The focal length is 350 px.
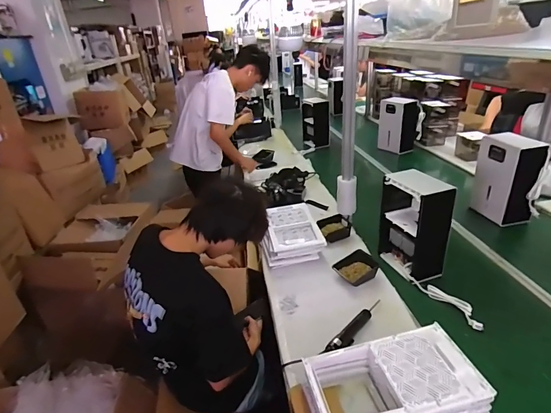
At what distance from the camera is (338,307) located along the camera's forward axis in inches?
47.80

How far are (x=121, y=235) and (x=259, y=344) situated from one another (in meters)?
1.874

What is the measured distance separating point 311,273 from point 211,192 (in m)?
0.532

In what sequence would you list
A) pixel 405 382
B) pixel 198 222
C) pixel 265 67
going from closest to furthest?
1. pixel 405 382
2. pixel 198 222
3. pixel 265 67

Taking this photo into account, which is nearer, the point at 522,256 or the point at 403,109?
the point at 522,256

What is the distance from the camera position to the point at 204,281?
4.368 ft

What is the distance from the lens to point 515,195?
1.535 m

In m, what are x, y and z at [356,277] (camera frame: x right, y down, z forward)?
(0.296, 0.261, 1.308)

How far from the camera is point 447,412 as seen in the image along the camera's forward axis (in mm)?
739

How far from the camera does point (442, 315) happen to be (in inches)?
44.48

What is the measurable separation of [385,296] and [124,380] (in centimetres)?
110.1

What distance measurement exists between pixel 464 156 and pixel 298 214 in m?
1.496

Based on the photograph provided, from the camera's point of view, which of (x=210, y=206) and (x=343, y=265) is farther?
(x=343, y=265)

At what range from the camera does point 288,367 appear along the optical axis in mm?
1024

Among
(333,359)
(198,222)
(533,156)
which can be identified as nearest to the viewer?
(333,359)

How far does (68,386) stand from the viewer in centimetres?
139.6

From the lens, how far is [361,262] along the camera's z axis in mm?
1348

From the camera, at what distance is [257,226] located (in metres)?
1.137

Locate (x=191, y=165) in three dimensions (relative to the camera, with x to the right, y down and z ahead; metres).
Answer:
(-0.503, -0.242, 2.093)

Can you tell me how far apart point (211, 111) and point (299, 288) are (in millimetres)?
1188

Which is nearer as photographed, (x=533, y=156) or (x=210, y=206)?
(x=210, y=206)

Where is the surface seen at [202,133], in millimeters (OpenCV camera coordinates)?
(-428, -432, 2065)

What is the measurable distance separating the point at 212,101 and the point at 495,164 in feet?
4.723
